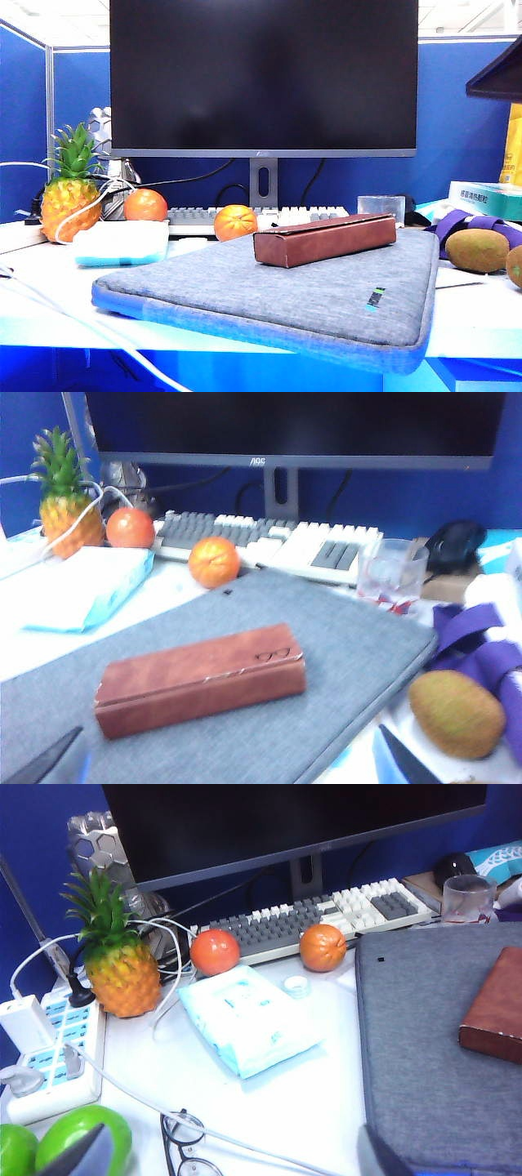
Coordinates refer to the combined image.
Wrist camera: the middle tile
**Question:** What is the fingertip distance to the sleeve seen at (342, 660) (inches)?
**Answer:** 10.3 inches

